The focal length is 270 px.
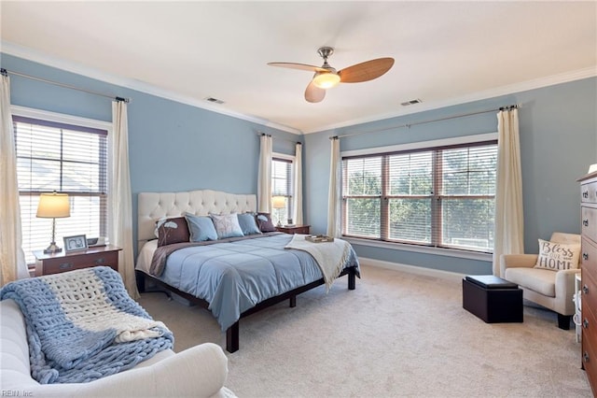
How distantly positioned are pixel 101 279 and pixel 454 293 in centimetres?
394

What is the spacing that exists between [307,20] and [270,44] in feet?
1.68

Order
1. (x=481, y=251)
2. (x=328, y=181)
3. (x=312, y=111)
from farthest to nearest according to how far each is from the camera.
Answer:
(x=328, y=181), (x=312, y=111), (x=481, y=251)

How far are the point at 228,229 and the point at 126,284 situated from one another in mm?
1405

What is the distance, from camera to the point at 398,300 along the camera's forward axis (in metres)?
3.45

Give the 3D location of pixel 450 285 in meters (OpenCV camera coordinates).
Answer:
(2.24, 1.27, 4.05)

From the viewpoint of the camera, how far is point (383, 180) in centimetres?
512

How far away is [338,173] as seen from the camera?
5.63m

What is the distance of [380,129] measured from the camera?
5.05 meters

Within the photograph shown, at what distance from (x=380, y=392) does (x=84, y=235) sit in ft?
10.7

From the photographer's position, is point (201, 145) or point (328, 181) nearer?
point (201, 145)

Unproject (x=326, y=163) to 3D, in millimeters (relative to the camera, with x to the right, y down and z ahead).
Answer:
(591, -772, 5902)

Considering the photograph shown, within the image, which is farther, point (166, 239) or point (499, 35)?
point (166, 239)

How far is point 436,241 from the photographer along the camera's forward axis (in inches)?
177

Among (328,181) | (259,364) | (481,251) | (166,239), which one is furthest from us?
(328,181)

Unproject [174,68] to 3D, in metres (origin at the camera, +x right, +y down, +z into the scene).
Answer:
(-1.46, -1.54, 3.26)

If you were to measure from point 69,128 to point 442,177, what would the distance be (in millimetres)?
5151

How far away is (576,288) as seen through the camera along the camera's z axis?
8.04 ft

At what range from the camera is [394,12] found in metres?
2.24

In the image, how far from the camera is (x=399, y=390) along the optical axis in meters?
1.86

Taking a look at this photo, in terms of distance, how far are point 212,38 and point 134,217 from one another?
2.50 metres

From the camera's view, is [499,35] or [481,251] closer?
[499,35]

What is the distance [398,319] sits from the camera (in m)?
2.94
